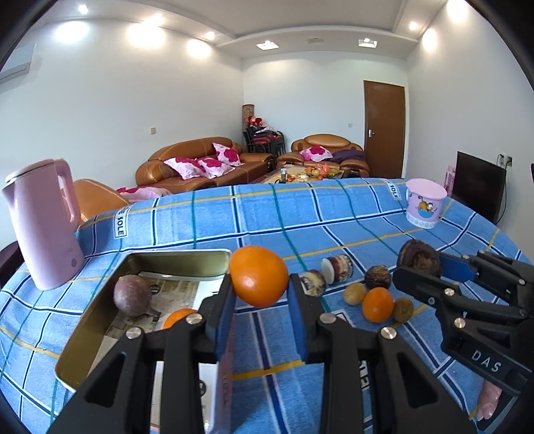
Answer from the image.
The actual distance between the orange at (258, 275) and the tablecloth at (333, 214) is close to 32.3 centimetres.
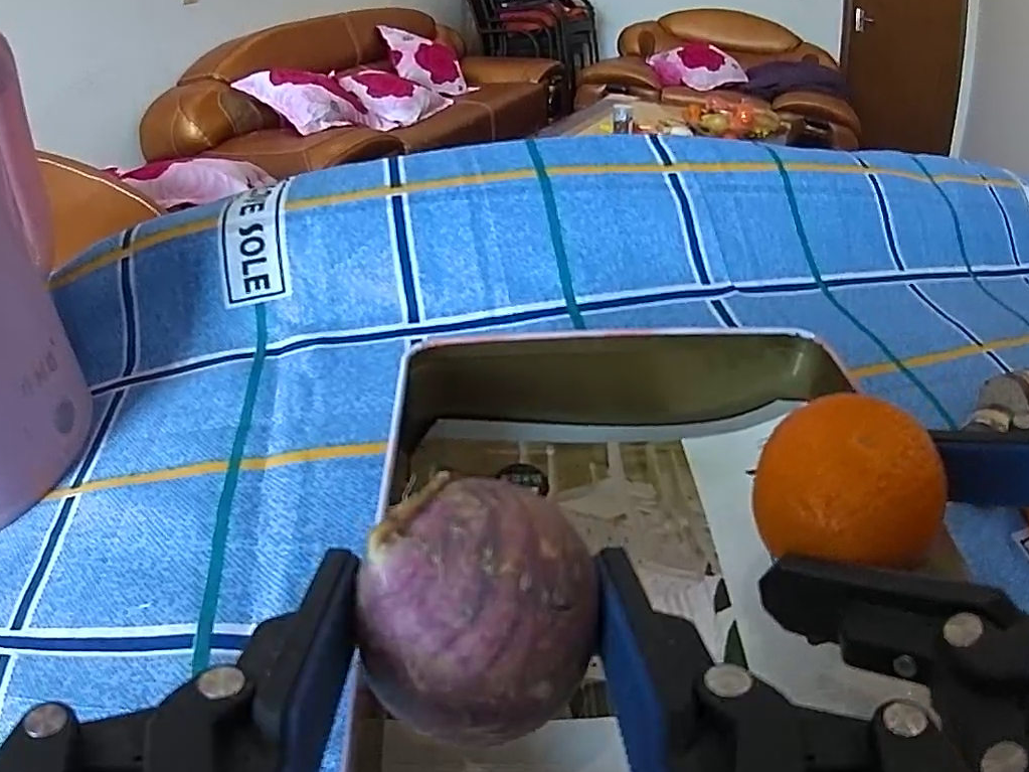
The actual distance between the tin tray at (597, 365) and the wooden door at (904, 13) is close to 441.5 centimetres.
